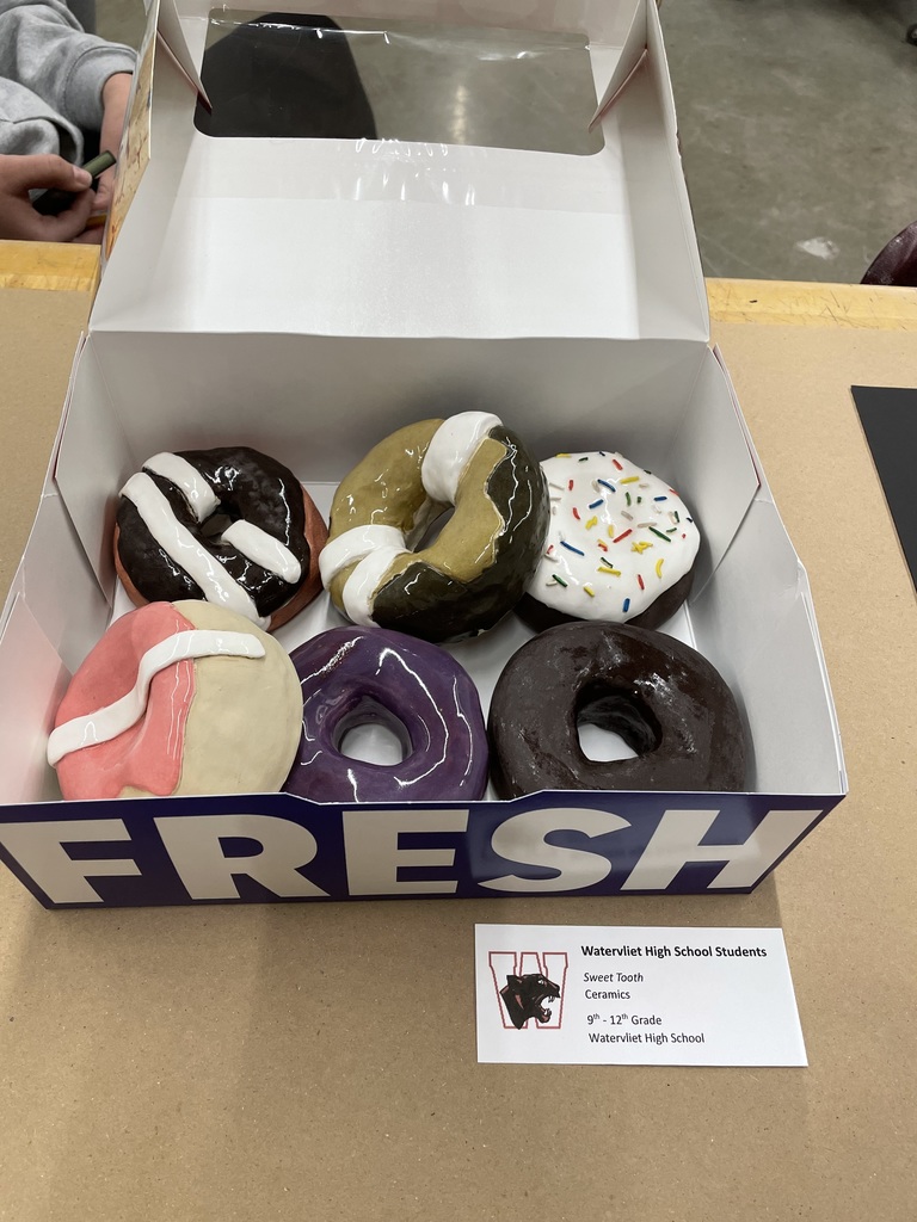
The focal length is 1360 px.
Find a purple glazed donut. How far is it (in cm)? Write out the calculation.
Position in the image: (394, 704)
Edges: (296, 672), (487, 767)
Span in the image = √((487 - 296)² + (767 - 672)²) = 213 px
Actual span ≈ 7.1 cm
Depth = focal length × actual span / span in the image = 1360 × 7.1 / 213 = 45.3 cm
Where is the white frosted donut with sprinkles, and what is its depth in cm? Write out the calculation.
Position in the image: (613, 542)
Edges: (580, 454), (647, 625)
Span in the image = √((647 - 580)² + (625 - 454)²) = 184 px
Actual span ≈ 6.7 cm
Depth = focal length × actual span / span in the image = 1360 × 6.7 / 184 = 49.5 cm
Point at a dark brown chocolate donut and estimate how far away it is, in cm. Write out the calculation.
Position in the image: (615, 702)
Edges: (491, 704), (743, 726)
Span in the image = √((743 - 491)² + (726 - 704)²) = 253 px
Actual span ≈ 8.4 cm
Depth = focal length × actual span / span in the image = 1360 × 8.4 / 253 = 45.2 cm
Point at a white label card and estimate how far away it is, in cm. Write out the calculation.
Position in the image: (635, 997)
Edges: (477, 988), (795, 1004)
Span in the image = √((795 - 477)² + (1004 - 988)²) = 318 px
Actual span ≈ 10.0 cm
Depth = focal length × actual span / span in the image = 1360 × 10.0 / 318 = 42.8 cm
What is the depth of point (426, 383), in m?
0.518
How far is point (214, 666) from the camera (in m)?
0.417
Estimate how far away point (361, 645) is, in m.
0.459
